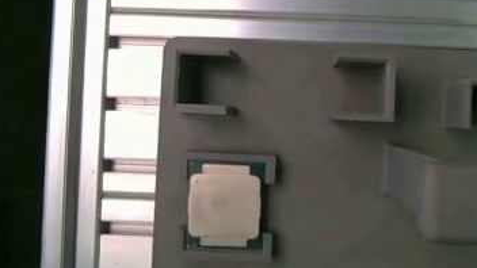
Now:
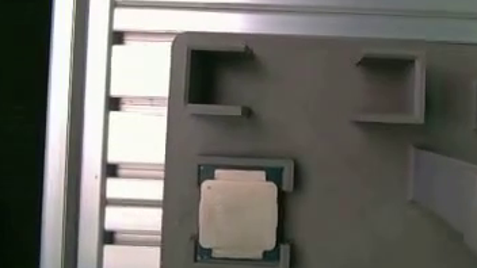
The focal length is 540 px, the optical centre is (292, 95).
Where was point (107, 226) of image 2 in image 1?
[104, 217]
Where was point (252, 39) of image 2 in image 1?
[237, 44]
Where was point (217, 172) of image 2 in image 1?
[205, 167]
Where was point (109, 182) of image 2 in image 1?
[105, 176]
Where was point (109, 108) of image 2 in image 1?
[105, 108]
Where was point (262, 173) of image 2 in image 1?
[246, 168]
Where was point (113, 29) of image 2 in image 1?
[109, 34]
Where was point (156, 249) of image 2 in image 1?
[149, 238]
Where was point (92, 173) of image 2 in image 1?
[90, 168]
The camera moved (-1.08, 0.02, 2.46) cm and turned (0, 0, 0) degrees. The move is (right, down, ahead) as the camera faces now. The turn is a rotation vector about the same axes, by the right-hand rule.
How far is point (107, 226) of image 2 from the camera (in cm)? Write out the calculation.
In image 1: (104, 217)
Lens distortion: small
Without the rotation = (104, 217) rotated by (0, 0, 0) degrees = (104, 217)
Disparity in y = 217 − 226 = -9 px, too small to triangulate
Estimated depth ≈ 32.1 cm
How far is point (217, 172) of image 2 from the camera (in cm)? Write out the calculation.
In image 1: (205, 167)
Lens distortion: small
Without the rotation = (205, 167) rotated by (0, 0, 0) degrees = (205, 167)
Disparity in x = 205 − 217 = -12 px
Pixels from centre = 205 − 292 = -87 px
Depth = (focal length × move right − pixels from centre × move ahead) / disparity = (540 × (-1.08) − (-87) × 2.46) / (-12) = (-583.2 − (-214.02)) / (-12) = -369.18 / (-12) = 30.8 cm
